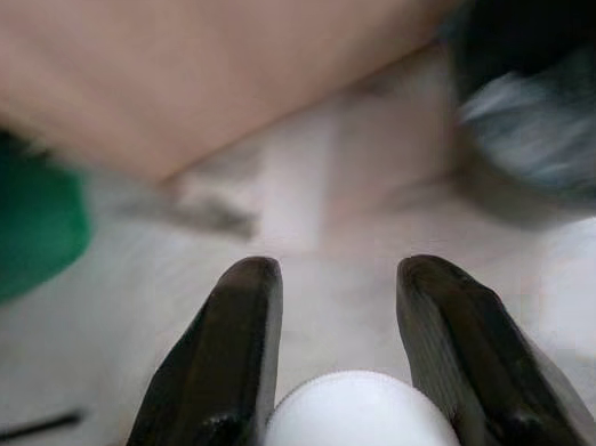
Query: Camera-wise, the surface at column 99, row 338 or the surface at column 207, row 107, which is closer?
Result: The surface at column 207, row 107.
Query: Estimate the distance between the camera and the surface at column 251, row 212. (Unit: inches)
Result: About 31.4 inches.
Query: In the actual world, the surface at column 270, row 428 is how far from the surface at column 207, row 107 in inches?
Result: About 22.3 inches.
Query: the depth at the surface at column 171, row 87 in inches?
Result: About 20.6 inches.
Query: What is the distance between the camera and the surface at column 270, row 428 in inches?
Result: About 2.5 inches.
Query: At what distance from the camera does the surface at column 308, row 326 appear in inches?
Result: About 28.7 inches.
